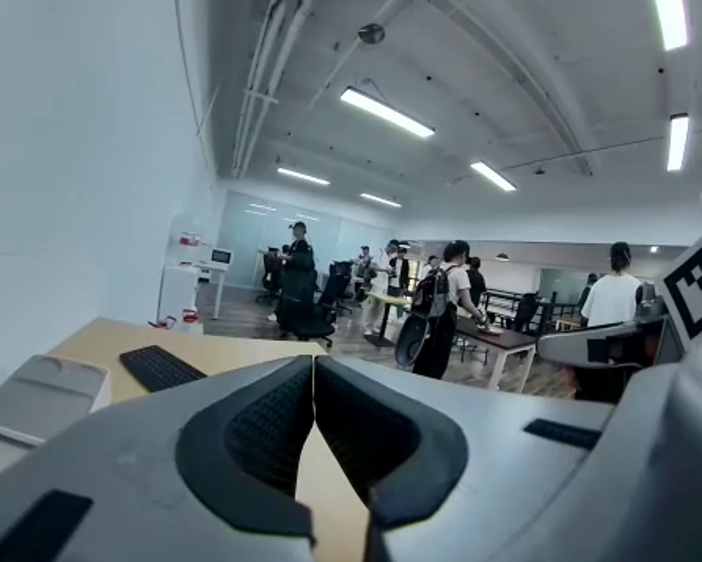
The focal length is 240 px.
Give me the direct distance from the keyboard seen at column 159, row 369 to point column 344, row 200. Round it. 5.0 m
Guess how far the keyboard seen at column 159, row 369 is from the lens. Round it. 0.5 m
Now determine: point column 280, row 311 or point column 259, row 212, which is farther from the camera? point column 259, row 212
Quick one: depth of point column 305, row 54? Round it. 2.0 m
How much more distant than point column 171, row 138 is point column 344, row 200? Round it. 4.0 m
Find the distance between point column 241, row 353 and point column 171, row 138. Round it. 1.4 m
